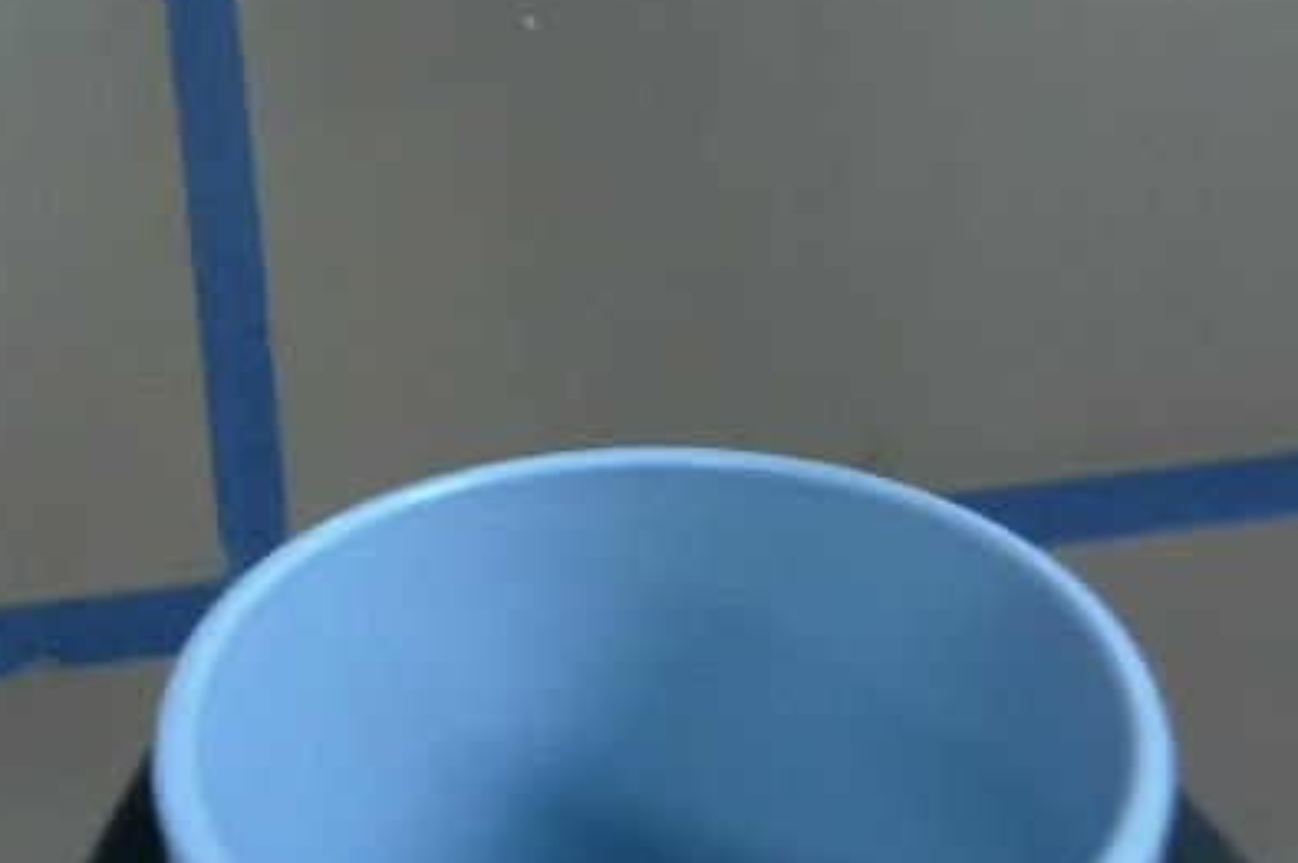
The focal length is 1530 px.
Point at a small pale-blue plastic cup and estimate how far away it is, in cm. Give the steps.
Pixel: (591, 726)
Edges: (159, 726), (1164, 726)
Span in the image = 1164 - 159 = 1005 px
True span ~ 8.7 cm
Depth = focal length * true span / span in the image = 1530 * 8.7 / 1005 = 13.2 cm
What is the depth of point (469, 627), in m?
0.14
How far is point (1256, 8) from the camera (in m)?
0.23
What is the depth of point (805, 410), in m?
0.23
